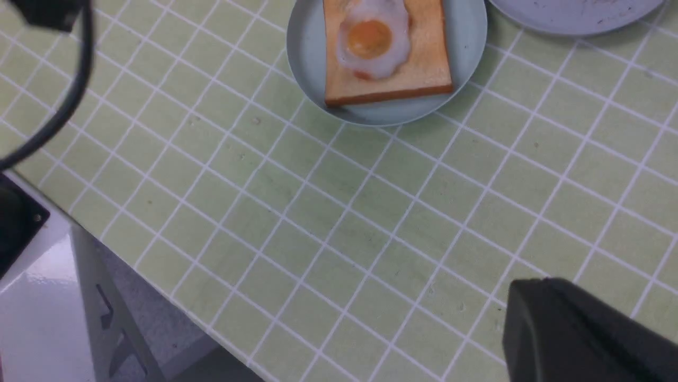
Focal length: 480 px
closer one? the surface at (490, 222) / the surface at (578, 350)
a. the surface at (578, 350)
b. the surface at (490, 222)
a

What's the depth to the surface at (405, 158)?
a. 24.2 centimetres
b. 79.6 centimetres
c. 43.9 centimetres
c

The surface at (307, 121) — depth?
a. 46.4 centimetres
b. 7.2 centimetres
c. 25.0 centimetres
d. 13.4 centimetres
a

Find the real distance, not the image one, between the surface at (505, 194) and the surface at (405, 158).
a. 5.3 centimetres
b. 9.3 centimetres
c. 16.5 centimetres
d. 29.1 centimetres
b

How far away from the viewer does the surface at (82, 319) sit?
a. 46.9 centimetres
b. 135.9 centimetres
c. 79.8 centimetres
a

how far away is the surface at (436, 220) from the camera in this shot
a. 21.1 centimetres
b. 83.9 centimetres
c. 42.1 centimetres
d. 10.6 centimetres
c

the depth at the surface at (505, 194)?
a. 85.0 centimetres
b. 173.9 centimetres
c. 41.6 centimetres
c

